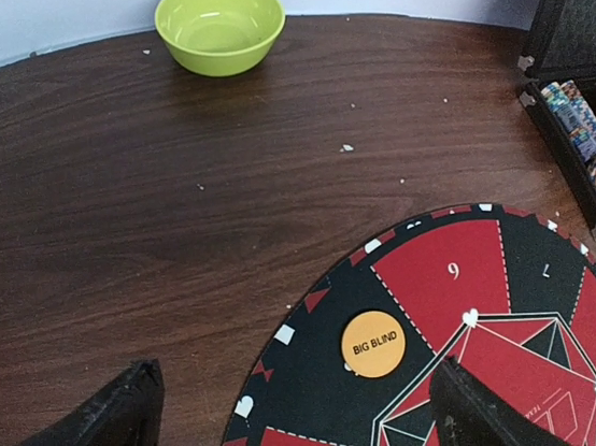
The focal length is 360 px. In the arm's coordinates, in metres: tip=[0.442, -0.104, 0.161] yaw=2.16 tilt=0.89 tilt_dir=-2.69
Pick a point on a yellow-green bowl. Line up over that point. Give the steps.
Yellow-green bowl: pixel (220, 26)
Going straight down, the gripper lands at: (263, 368)
Offset right in the picture ≈ -0.057 m
Offset up in the picture ≈ 0.293 m
Picture right, in the arm's axes = (cos(yaw), sin(yaw)) = (cos(2.16), sin(2.16)) = (-0.556, 0.831)
Picture up, in the arm's axes = (-sin(yaw), cos(yaw)) = (-0.831, -0.556)
Move = offset right × picture right + offset up × picture up = -0.057 × (-0.556, 0.831) + 0.293 × (-0.831, -0.556) = (-0.212, -0.210) m
New position = tip + move = (0.442, -0.104) + (-0.212, -0.210) = (0.230, -0.314) m
Length of the move = √((-0.212)² + (-0.210)²) = 0.298 m
Already lined up (within 0.02 m)? 0.298 ≥ 0.02, so no
